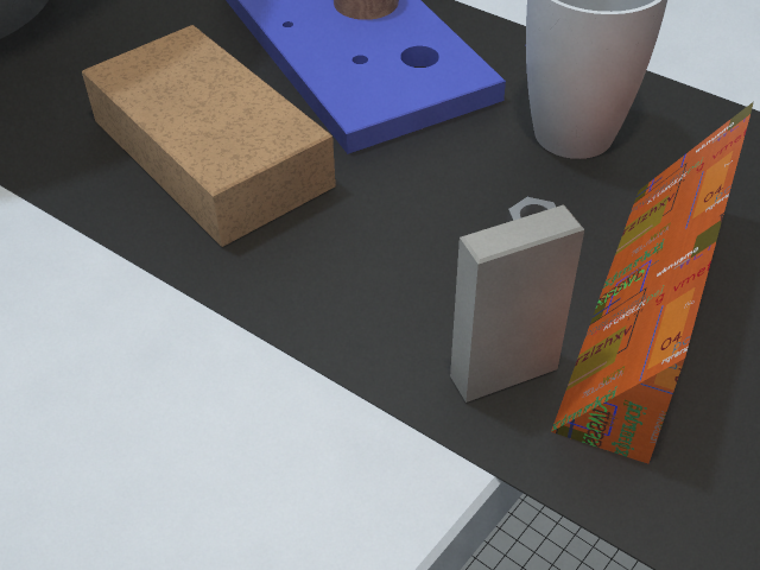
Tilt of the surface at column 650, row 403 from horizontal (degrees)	90
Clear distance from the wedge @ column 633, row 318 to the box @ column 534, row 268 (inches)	0.2
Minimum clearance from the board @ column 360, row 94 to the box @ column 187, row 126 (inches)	0.6
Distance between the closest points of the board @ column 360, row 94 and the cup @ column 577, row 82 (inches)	0.6
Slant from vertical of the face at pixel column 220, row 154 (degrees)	90
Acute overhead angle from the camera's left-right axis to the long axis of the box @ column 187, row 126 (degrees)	51
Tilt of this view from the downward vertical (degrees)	43
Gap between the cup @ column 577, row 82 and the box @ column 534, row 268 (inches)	3.3
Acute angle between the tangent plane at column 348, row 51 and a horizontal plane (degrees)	1
